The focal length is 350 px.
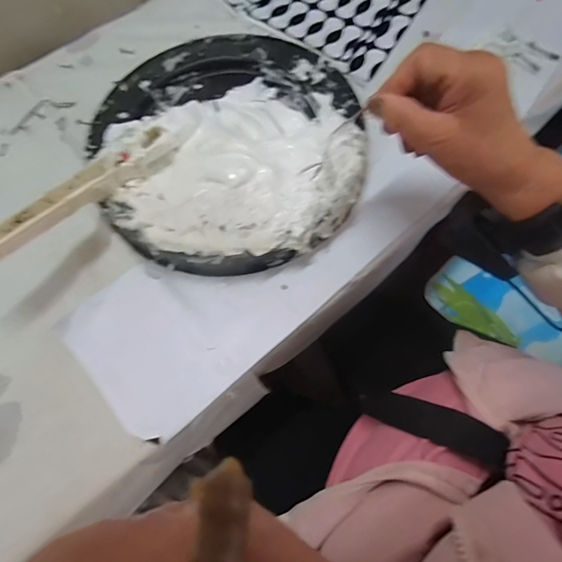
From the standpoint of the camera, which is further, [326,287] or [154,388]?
[326,287]

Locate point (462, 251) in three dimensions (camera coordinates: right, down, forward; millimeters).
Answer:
(157, -25, 307)

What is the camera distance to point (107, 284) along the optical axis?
33.4 cm

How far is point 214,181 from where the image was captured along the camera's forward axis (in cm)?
31.9

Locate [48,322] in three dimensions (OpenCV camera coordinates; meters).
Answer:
(-0.211, 0.038, 0.321)

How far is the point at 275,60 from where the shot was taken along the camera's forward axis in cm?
38.6

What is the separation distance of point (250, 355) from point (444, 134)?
0.225m

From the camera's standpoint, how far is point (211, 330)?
0.313 metres

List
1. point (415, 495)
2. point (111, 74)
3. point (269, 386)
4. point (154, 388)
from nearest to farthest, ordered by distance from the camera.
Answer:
1. point (415, 495)
2. point (154, 388)
3. point (111, 74)
4. point (269, 386)

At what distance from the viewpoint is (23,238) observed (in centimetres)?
28.2

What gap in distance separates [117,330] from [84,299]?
4.8 centimetres

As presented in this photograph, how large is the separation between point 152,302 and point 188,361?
66mm

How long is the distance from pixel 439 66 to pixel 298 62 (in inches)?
7.94

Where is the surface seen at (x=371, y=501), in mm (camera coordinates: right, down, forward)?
(62, 151, 243)

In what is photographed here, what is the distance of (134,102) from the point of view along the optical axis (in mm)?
374

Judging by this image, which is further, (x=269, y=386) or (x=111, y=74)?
(x=269, y=386)

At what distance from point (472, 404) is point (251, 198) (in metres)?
0.240

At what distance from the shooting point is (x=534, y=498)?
0.174 meters

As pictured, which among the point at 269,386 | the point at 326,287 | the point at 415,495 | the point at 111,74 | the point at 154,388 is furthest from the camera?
the point at 269,386

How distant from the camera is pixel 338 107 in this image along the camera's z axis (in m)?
0.355

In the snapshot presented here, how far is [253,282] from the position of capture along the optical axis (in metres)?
0.331

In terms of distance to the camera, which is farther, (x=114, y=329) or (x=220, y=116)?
(x=220, y=116)

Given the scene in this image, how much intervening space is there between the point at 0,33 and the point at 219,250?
0.438m
